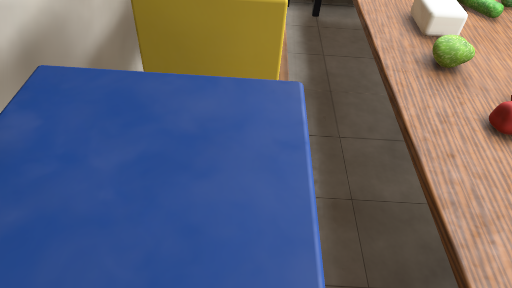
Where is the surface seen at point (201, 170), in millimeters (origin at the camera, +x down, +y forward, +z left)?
(17, 233, 34)

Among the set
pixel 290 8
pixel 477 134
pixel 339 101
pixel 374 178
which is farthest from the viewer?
pixel 290 8

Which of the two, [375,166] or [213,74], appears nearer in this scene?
[213,74]

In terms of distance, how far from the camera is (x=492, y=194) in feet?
3.650

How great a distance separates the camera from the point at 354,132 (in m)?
2.553

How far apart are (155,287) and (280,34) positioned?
44.3 cm

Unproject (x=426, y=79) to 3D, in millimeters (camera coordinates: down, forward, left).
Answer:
(-266, 1533, -702)

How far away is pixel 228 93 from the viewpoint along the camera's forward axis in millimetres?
290

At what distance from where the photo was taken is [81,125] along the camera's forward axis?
0.837 ft

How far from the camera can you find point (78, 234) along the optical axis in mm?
196

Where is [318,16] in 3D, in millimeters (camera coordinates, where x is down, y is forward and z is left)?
(-1289, 3763, -632)

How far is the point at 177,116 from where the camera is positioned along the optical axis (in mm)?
267

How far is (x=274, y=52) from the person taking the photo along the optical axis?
56.9cm

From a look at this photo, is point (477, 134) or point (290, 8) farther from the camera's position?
point (290, 8)

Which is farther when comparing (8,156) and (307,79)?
(307,79)

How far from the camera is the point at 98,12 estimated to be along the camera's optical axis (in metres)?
1.176

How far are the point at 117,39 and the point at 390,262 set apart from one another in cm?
161.6

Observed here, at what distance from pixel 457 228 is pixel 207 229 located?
1.016m

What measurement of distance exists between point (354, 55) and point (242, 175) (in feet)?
10.721

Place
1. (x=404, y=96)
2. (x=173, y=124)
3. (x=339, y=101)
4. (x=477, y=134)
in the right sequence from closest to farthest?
1. (x=173, y=124)
2. (x=477, y=134)
3. (x=404, y=96)
4. (x=339, y=101)

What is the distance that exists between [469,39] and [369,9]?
1.674 ft

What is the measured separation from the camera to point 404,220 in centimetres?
205.8

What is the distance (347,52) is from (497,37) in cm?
154.5
